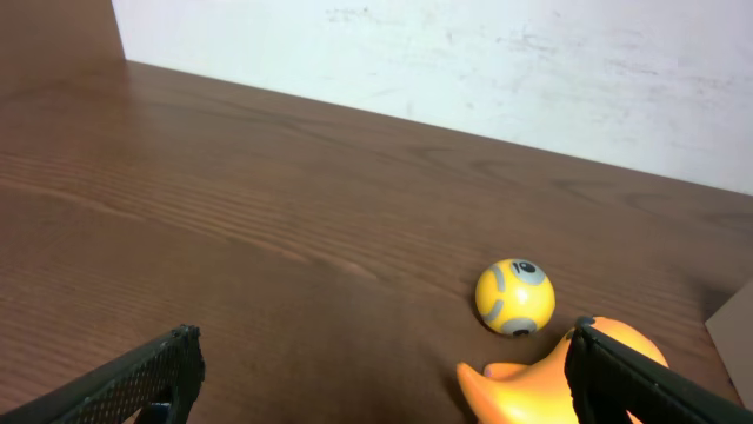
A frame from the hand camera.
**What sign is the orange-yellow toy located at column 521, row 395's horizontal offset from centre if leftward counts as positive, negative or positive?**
negative

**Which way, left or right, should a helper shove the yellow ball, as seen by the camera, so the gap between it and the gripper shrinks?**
left

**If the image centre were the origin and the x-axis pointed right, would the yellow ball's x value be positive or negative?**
positive

